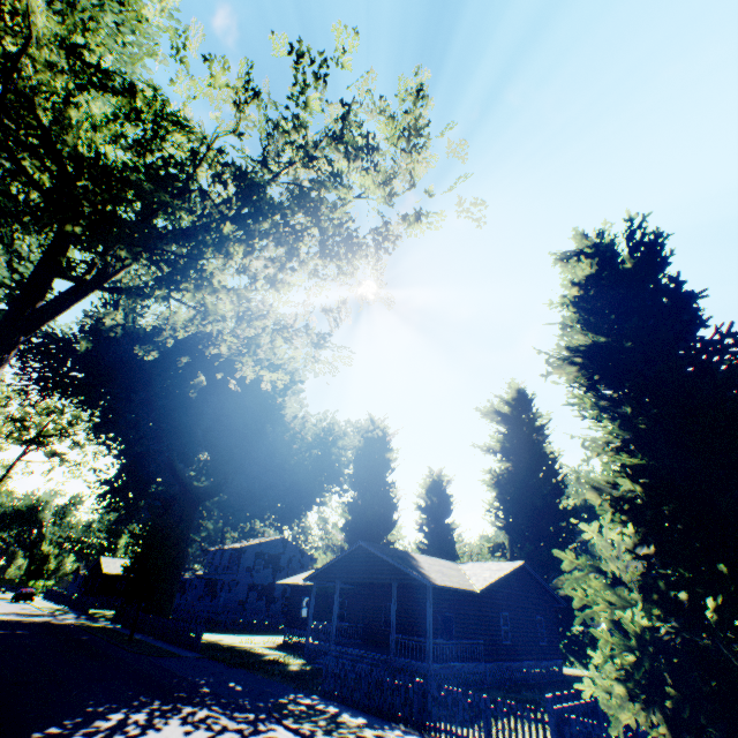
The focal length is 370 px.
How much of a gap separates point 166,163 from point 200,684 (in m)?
19.0

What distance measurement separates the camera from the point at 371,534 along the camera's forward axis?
33562 mm

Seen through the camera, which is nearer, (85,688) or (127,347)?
(85,688)

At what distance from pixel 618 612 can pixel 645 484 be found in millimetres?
3278

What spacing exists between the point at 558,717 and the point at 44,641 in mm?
27794

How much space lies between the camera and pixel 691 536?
328 inches

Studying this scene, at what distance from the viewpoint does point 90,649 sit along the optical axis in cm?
2052

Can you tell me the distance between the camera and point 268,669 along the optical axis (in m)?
19.1

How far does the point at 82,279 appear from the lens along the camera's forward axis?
6574 millimetres

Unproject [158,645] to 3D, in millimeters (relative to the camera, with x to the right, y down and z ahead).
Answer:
(-13456, 17658, 23594)

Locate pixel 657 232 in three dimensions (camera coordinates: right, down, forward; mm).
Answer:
(9216, -4360, 11773)

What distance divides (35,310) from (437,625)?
26.4 metres

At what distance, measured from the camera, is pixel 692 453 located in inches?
365

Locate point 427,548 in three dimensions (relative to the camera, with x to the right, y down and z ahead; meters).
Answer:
(6.22, 19.16, 39.44)

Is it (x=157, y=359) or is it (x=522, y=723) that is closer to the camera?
(x=522, y=723)

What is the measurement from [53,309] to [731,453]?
45.8 feet

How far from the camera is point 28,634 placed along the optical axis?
77.6 feet

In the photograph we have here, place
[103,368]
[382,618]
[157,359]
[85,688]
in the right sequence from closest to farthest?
[85,688], [382,618], [103,368], [157,359]

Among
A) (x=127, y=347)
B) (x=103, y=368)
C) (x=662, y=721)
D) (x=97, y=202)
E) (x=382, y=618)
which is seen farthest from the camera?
(x=127, y=347)

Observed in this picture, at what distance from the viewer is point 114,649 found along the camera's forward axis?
21.3 m

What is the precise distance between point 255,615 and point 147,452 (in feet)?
69.8

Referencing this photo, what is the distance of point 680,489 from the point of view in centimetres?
861

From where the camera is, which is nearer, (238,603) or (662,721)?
(662,721)
